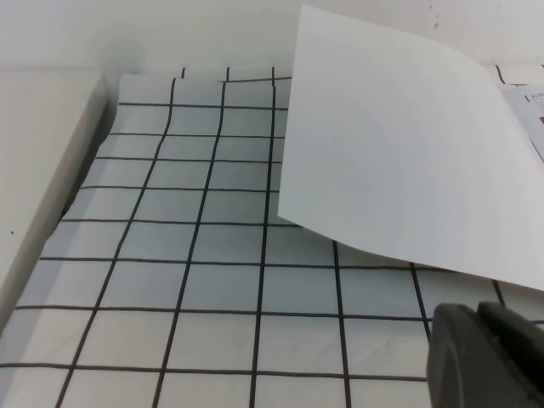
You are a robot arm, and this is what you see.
the spot at pixel (69, 95) camera distance: 52.9 cm
the spot at pixel (495, 334) camera distance: 9.4 cm
the spot at pixel (52, 136) camera distance: 47.1 cm
the spot at pixel (184, 27) camera distance: 53.9 cm
the spot at pixel (155, 207) camera distance: 39.3 cm
the spot at pixel (399, 307) camera distance: 30.7 cm
the spot at pixel (249, 355) camera depth: 28.9 cm
straight-line distance the spot at pixel (184, 27) to the spot at pixel (249, 355): 37.8 cm
